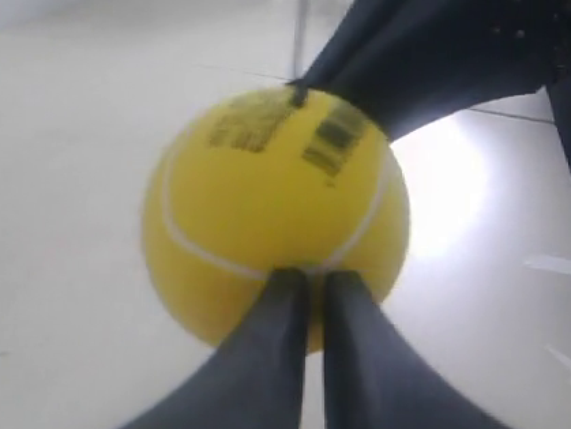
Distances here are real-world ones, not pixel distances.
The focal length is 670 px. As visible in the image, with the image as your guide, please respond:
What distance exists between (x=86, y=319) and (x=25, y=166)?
0.683 ft

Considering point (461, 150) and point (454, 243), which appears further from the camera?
point (461, 150)

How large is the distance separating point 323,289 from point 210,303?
0.03 meters

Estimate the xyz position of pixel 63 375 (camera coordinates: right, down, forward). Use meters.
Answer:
(-0.116, 0.083, 0.370)

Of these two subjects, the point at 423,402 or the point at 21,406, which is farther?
the point at 21,406

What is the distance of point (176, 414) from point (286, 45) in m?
0.88

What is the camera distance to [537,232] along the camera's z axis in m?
0.52

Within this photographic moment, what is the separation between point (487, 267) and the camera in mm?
476

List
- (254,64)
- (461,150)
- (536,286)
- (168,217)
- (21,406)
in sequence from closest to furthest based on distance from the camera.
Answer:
1. (168,217)
2. (21,406)
3. (536,286)
4. (461,150)
5. (254,64)

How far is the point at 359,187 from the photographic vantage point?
0.438 ft

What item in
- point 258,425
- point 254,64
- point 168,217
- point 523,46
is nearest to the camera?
point 258,425

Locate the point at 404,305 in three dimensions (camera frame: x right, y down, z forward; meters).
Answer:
(0.076, 0.059, 0.434)

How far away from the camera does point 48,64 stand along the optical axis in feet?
2.55

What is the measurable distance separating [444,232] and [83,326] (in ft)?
0.88

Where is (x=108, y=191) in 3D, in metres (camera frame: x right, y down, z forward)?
(-0.138, -0.019, 0.536)

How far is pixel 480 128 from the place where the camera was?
70.1cm

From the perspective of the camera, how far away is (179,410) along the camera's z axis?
73 millimetres

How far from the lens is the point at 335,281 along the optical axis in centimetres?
11.2

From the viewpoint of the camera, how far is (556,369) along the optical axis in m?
0.39

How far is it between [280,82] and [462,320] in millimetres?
435

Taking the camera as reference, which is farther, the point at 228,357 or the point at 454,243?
the point at 454,243

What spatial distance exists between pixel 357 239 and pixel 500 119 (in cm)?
64.7

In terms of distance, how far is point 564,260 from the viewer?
1.604 ft
